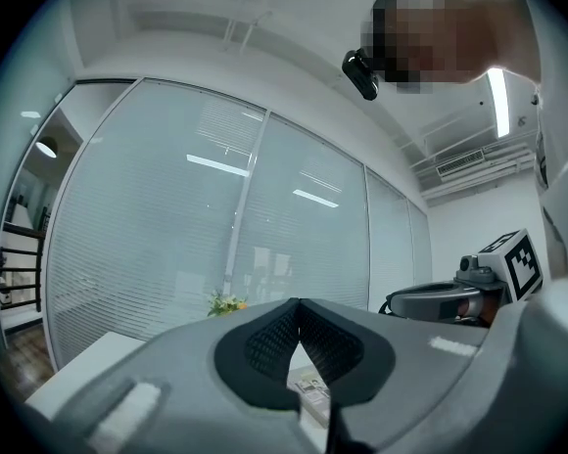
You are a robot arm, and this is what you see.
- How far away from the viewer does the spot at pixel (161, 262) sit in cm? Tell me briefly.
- Estimated at 55.8cm.
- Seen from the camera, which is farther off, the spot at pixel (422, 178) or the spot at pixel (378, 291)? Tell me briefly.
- The spot at pixel (422, 178) is further.
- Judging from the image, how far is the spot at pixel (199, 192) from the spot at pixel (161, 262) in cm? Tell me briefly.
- It's about 38.2cm.
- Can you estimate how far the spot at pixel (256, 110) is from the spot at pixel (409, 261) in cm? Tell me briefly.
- roughly 227.4cm
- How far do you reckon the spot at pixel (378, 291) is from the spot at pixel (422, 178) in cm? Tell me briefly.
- Somewhere around 281.2cm.
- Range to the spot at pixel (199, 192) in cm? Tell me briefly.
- 69.0cm or so.
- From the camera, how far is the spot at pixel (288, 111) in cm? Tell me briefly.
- Looks like 105.4cm.
